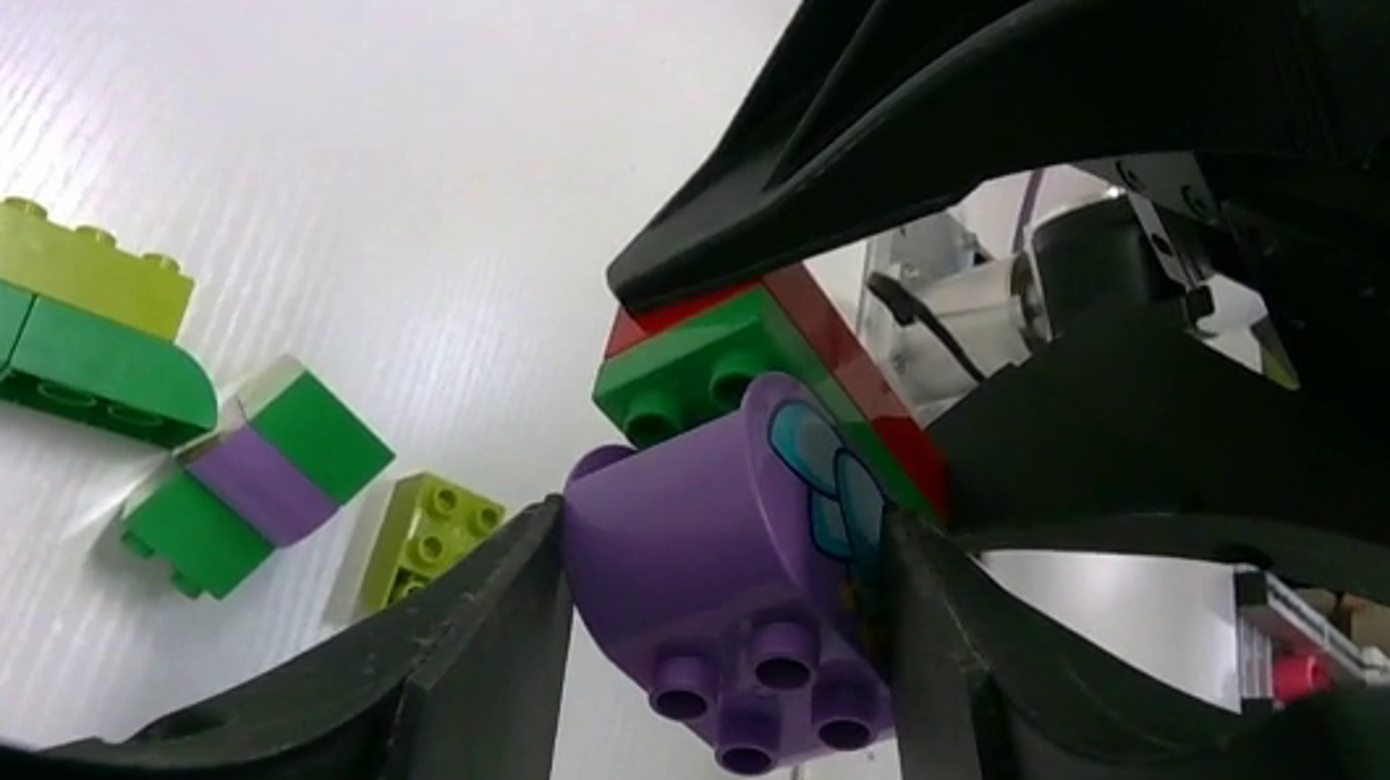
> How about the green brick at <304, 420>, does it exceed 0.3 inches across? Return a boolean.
true
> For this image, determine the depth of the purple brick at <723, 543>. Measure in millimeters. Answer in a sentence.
Relative to the camera, the purple brick at <723, 543> sits at a depth of 128 millimeters.
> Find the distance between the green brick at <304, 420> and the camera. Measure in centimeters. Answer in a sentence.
The distance between the lens and the green brick at <304, 420> is 25.5 centimeters.
